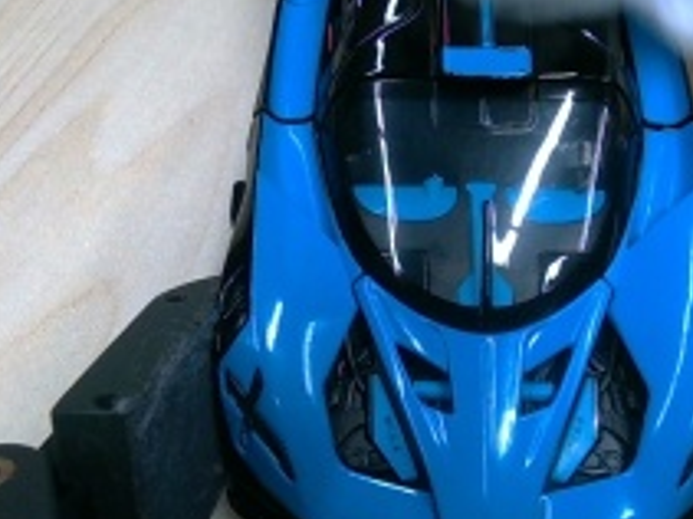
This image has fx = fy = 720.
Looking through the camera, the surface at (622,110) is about 86 millimeters away.
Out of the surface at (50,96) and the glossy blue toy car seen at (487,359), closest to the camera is the glossy blue toy car seen at (487,359).
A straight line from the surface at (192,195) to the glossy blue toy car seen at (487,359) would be 70 millimeters long.
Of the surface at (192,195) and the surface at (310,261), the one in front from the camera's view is the surface at (310,261).
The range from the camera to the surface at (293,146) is 91 millimeters.
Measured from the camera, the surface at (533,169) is 84 millimeters away.
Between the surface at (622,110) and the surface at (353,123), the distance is 34 millimeters.
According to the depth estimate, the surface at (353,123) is 89 millimeters from the camera.
